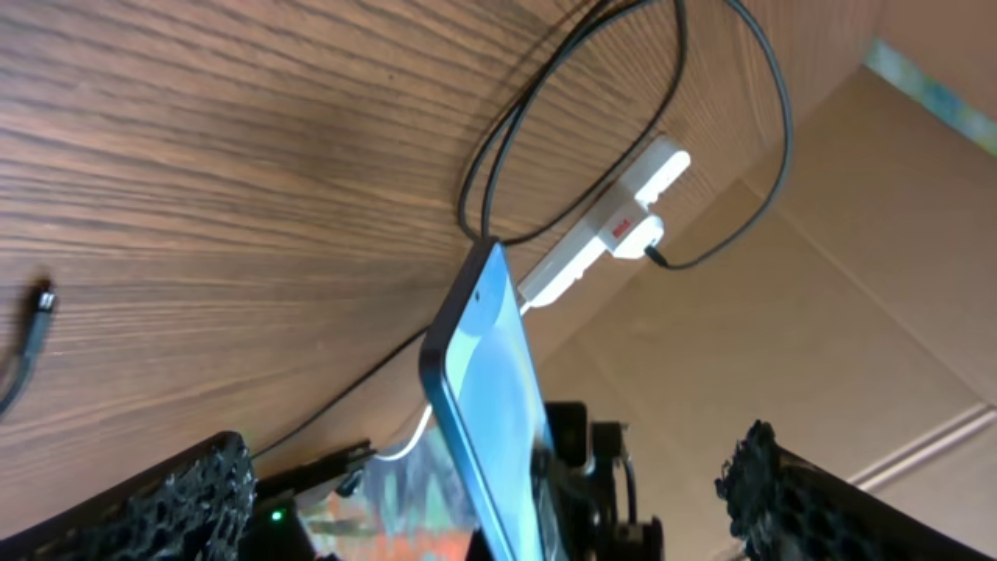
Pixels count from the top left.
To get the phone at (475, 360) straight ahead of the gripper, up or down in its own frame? down
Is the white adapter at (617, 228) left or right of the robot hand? right
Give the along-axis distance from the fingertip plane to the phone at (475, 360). ~6.1 centimetres
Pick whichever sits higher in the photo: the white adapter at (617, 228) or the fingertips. the white adapter at (617, 228)
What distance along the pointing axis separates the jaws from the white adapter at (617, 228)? ~35.3 centimetres
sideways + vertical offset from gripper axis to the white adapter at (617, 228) right: 10.4 centimetres, down: 8.3 centimetres
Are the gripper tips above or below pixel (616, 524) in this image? above
